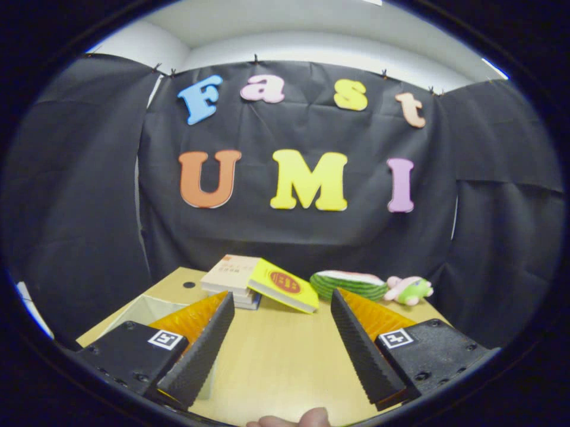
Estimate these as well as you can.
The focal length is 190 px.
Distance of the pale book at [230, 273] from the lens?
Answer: 64.8 cm
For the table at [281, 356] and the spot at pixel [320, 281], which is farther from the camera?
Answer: the spot at pixel [320, 281]
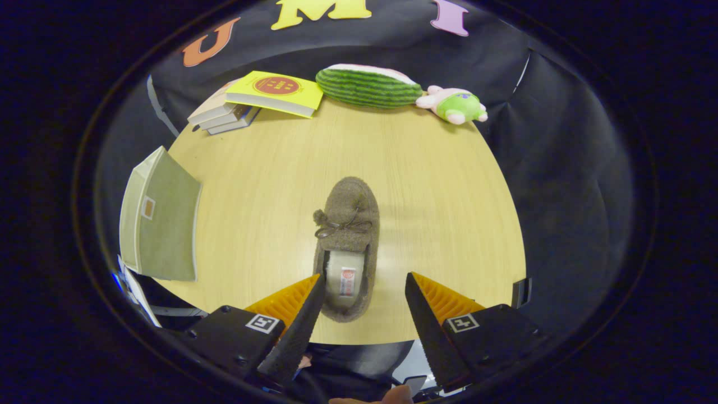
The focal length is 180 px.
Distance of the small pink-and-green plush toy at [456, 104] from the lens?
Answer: 34.3 cm
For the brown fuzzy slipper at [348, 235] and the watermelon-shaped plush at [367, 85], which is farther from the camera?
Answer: the watermelon-shaped plush
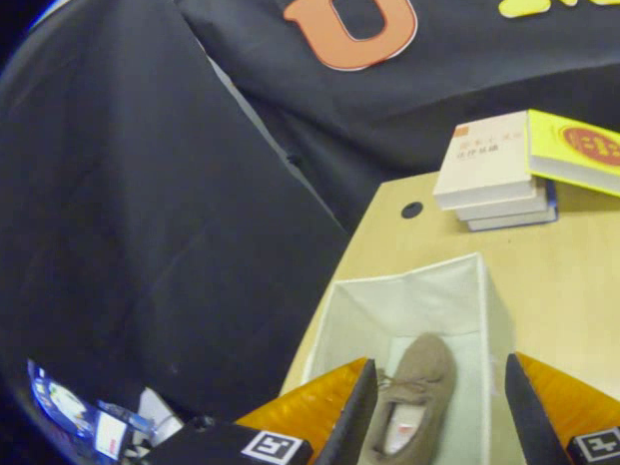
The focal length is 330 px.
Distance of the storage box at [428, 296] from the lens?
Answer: 35.1 cm
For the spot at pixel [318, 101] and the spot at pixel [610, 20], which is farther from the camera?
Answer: the spot at pixel [318, 101]
